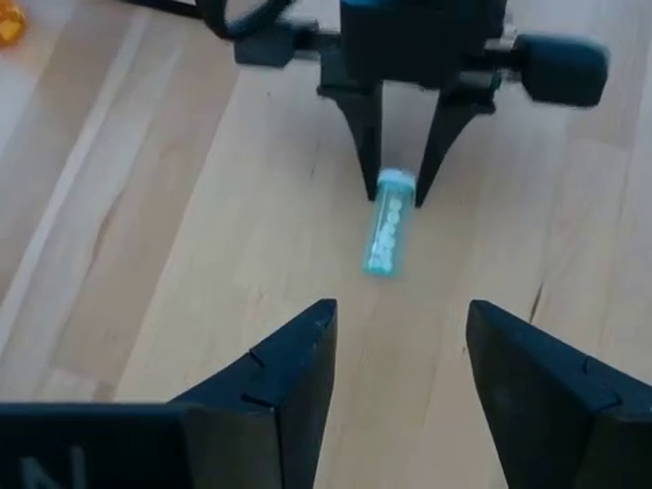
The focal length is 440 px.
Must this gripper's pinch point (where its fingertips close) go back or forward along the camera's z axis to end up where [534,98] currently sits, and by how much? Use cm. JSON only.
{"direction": "forward", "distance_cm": 10.0}

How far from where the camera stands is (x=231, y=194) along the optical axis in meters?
0.307

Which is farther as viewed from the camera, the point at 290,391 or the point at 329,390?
the point at 329,390

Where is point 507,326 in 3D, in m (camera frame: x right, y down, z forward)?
(0.037, 0.017, 0.086)

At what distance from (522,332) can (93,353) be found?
0.284 m

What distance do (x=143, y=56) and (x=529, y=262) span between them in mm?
314

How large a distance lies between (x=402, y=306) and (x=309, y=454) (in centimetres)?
20.3

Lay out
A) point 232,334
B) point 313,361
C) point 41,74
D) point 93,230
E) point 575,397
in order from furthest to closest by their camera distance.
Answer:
point 41,74
point 93,230
point 232,334
point 313,361
point 575,397

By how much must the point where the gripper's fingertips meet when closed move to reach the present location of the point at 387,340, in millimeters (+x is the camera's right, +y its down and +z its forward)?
(20, 40, 165)

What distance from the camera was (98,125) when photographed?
12.98 inches

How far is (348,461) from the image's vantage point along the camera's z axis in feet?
0.849

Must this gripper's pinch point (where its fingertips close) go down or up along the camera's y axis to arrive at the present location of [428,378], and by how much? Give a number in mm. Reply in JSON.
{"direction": "down", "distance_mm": 62}

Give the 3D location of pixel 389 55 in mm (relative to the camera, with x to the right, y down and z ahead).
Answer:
(25, -73, 169)

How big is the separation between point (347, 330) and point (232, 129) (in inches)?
6.38

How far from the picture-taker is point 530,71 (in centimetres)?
20.2

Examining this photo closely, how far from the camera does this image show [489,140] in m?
0.297

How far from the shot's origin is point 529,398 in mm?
71

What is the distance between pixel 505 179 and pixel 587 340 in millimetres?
115

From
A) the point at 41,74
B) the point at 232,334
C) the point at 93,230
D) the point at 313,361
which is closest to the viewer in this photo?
the point at 313,361

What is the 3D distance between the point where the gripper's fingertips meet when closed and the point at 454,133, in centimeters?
15.5

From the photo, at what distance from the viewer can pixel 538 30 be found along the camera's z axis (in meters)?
0.313

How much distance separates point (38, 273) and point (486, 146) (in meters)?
0.315

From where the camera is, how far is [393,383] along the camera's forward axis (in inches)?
10.49

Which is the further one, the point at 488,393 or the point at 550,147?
the point at 550,147

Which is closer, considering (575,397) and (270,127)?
(575,397)

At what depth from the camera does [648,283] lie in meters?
0.263

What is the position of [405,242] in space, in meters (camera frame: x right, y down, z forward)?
(0.053, -0.001, 0.286)
